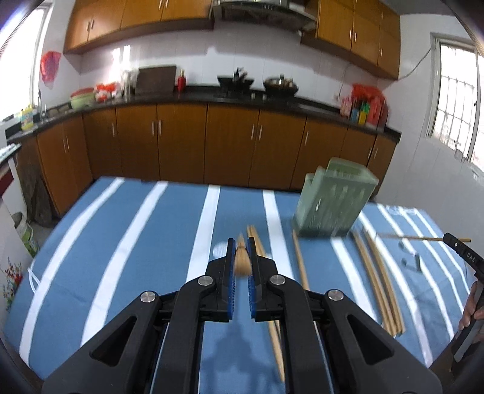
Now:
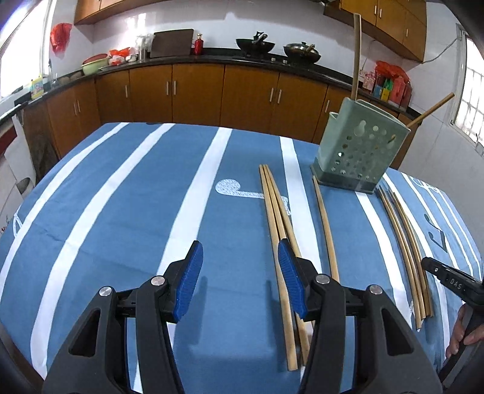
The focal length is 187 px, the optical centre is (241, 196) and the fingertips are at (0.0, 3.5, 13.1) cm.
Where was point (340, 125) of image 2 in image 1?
[314, 192]
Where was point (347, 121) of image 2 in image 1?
[319, 189]
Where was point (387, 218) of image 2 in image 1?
[360, 257]
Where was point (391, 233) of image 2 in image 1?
[362, 270]
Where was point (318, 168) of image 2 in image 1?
[297, 224]
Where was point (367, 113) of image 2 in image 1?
[337, 178]
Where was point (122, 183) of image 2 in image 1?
[132, 250]
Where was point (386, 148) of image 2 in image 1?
[356, 201]
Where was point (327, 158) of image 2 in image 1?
[304, 217]
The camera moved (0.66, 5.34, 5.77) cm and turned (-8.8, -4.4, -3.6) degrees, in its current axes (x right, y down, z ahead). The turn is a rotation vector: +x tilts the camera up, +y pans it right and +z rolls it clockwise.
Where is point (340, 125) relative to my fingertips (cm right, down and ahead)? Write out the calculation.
In image 1: (314, 192)
Lens distortion: too large to triangulate
Estimated depth ~ 21.3 cm
Right of the camera ~ 13.3 cm
Down from the camera ~ -9.5 cm
From the fingertips = (right, down, depth) - fingertips = (13.3, -9.5, 21.3) - (0.0, 3.5, 13.1) = (13.3, -13.0, 8.2) cm
If I closed now, would that point be between the fingertips? no
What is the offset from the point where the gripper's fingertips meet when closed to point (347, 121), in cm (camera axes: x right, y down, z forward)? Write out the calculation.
In image 1: (319, 189)
Lens distortion: too large to triangulate
Estimated depth ~ 20.1 cm
Right of the camera ~ 13.8 cm
Down from the camera ~ -9.8 cm
From the fingertips = (right, down, depth) - fingertips = (13.8, -9.8, 20.1) - (0.0, 3.5, 13.1) = (13.8, -13.3, 7.0) cm
If I closed now, would that point be between the fingertips? no
